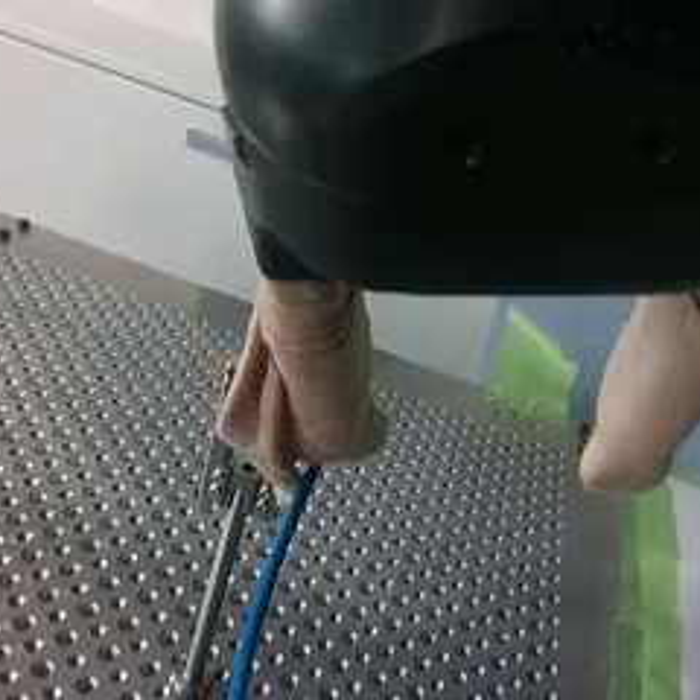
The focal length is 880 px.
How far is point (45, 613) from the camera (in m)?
0.416
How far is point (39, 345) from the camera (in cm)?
60.6
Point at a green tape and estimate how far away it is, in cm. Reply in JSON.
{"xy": [532, 377], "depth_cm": 79.1}
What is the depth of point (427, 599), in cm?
50.3
